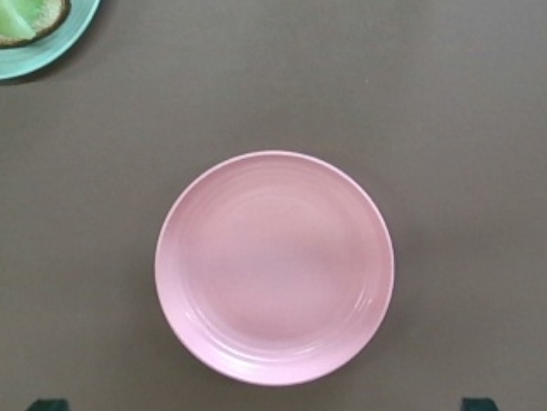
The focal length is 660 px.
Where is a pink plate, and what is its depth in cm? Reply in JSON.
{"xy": [275, 254], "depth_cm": 56.6}
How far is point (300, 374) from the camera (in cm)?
55.3
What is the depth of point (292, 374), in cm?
55.5
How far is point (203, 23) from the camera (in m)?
0.550
